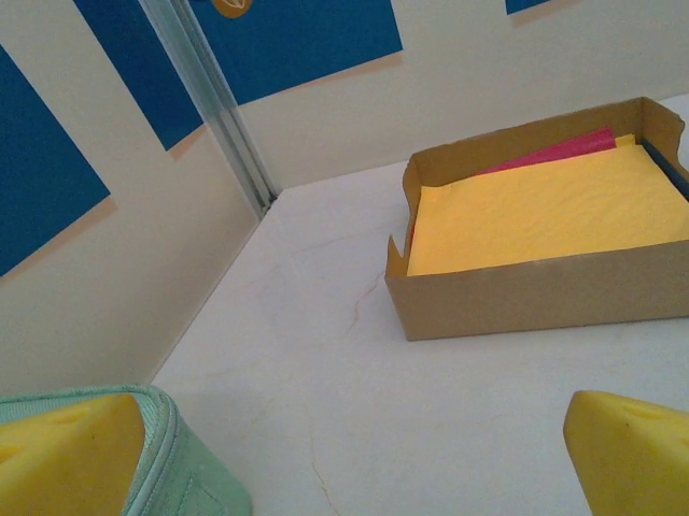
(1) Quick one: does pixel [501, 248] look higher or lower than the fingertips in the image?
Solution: In the image, pixel [501, 248] appears higher than the fingertips.
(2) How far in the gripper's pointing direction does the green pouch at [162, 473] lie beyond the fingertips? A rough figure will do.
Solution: Roughly 49 millimeters ahead of the tips.
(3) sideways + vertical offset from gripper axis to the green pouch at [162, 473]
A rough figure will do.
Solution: Go 79 millimeters to the left and 86 millimeters down.
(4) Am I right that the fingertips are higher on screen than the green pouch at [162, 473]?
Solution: Yes.
